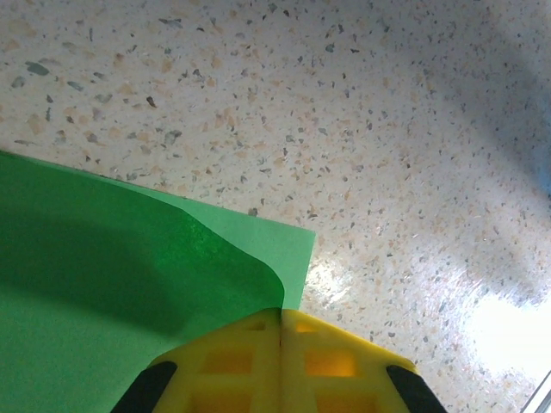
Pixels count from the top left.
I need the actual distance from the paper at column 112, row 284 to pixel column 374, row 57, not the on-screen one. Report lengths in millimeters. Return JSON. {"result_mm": 130}
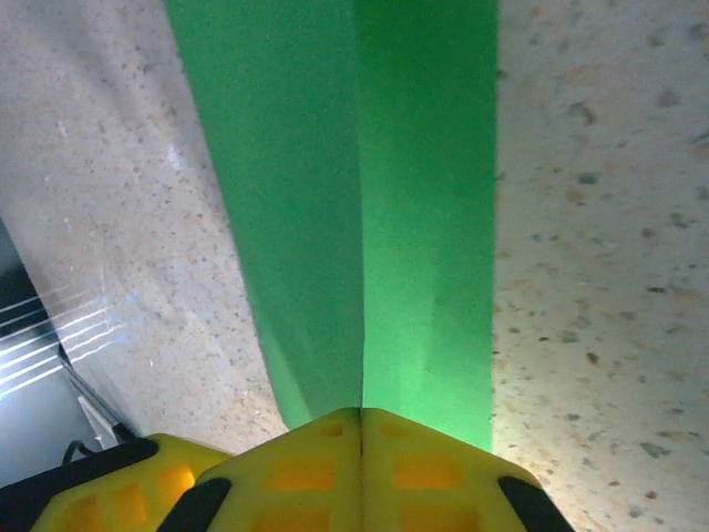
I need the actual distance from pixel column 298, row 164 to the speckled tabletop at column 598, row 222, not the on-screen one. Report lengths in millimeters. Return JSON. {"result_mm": 71}
